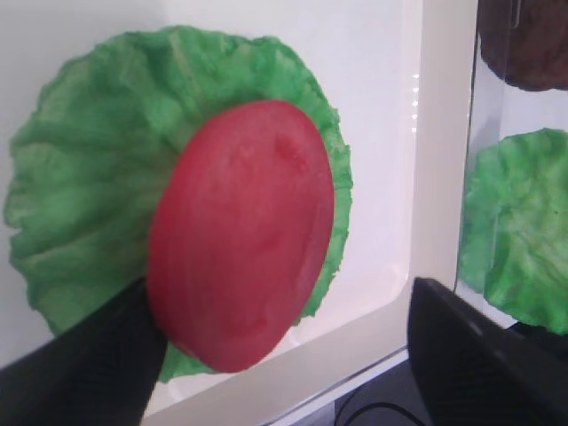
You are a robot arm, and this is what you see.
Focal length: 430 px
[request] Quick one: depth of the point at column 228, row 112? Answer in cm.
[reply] 11.8 cm
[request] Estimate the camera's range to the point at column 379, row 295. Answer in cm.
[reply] 24.4 cm
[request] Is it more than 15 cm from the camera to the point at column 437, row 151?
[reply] yes
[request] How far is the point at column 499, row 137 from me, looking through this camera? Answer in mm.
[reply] 272 mm
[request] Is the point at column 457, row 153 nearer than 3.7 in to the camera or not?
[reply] no
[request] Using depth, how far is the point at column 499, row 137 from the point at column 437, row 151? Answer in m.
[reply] 0.070 m
